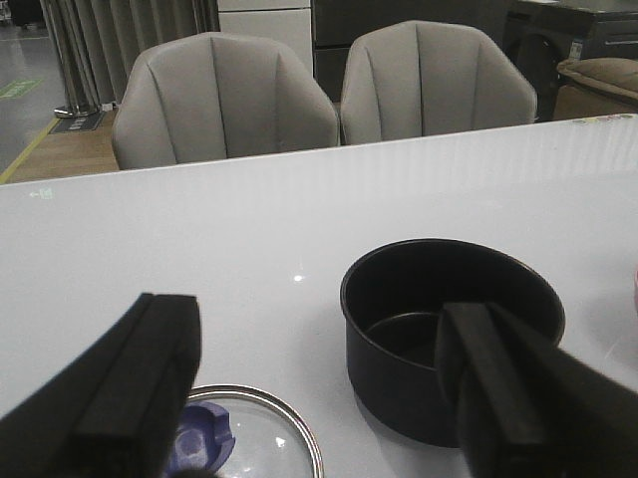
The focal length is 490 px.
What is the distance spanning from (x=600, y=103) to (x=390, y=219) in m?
1.438

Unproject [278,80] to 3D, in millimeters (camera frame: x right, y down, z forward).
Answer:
(-94, -313, 1121)

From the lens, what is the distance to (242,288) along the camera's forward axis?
1.817ft

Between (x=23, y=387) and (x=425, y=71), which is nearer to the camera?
(x=23, y=387)

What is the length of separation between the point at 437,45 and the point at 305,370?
1001mm

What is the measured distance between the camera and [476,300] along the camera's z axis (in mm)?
460

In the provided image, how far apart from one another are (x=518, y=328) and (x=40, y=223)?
746mm

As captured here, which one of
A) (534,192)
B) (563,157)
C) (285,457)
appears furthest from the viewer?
(563,157)

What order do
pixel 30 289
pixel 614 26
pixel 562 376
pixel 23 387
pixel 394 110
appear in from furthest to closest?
pixel 614 26, pixel 394 110, pixel 30 289, pixel 23 387, pixel 562 376

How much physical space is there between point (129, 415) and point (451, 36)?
128.1 cm

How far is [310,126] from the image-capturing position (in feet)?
3.637

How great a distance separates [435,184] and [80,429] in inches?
29.18

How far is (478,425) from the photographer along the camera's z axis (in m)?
0.085

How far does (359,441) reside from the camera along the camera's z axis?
14.92 inches

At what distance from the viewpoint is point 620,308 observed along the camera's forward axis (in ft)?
1.616

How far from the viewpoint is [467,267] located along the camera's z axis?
455mm

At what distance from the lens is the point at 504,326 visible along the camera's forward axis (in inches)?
3.74

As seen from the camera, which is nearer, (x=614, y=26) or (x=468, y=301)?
(x=468, y=301)

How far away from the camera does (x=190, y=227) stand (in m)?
0.680

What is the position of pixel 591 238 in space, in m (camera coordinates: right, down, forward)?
(0.342, 0.027, 0.621)

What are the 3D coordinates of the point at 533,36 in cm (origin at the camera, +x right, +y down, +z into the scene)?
(91.7, -77.4, 211.2)

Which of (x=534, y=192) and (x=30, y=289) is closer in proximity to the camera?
(x=30, y=289)

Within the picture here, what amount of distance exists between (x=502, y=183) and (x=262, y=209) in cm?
37.6
